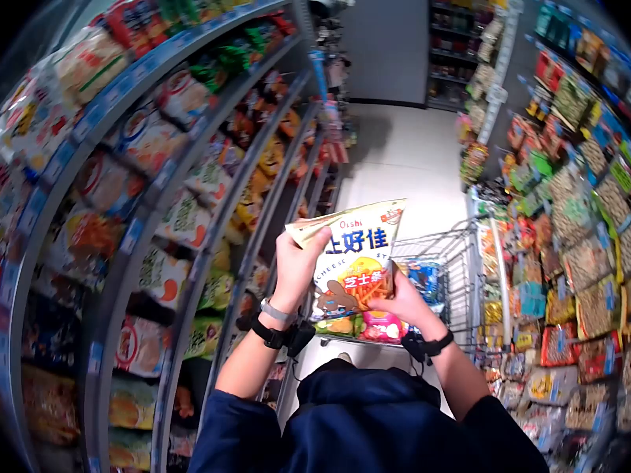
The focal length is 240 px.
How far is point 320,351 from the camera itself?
56.21 inches

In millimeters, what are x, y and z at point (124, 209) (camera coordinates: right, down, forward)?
(-484, -75, 473)

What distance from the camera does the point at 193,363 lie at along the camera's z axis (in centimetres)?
72.7

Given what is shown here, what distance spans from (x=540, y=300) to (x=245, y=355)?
124.6cm

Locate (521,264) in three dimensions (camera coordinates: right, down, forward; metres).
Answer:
(1.031, 0.125, 0.883)

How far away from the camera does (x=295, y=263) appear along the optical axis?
0.36 metres

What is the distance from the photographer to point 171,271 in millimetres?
570

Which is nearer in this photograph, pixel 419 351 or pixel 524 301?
pixel 419 351

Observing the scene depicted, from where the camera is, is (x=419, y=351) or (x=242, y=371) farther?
(x=419, y=351)

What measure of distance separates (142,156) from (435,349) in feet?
2.47

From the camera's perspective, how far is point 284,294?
0.37 m

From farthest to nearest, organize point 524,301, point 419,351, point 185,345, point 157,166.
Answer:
point 524,301, point 185,345, point 157,166, point 419,351

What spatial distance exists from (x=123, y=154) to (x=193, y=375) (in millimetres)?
797

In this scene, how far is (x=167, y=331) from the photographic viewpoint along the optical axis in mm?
546

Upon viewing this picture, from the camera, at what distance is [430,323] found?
0.38 m

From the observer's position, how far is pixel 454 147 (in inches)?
66.75

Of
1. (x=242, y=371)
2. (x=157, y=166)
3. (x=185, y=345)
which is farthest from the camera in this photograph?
(x=185, y=345)

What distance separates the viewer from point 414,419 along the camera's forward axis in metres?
0.27

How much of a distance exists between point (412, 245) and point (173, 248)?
92.2cm

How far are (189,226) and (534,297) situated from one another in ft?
4.68

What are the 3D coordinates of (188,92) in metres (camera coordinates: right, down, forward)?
(-0.350, -0.402, 0.516)

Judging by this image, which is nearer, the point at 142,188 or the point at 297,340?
the point at 297,340

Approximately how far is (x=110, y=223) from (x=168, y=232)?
17.6 cm
